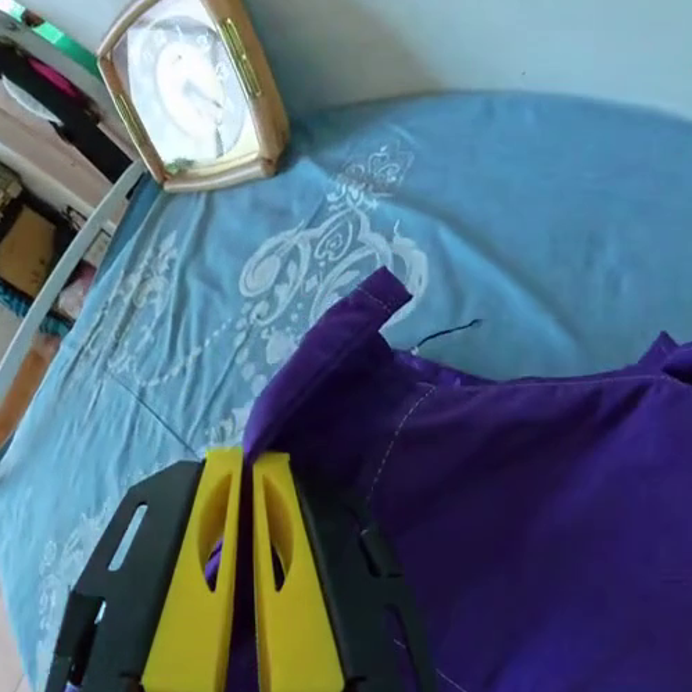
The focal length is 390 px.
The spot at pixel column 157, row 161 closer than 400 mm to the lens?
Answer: no
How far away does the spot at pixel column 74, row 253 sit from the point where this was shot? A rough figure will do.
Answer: 918 mm
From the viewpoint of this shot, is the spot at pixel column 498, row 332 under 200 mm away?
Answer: no
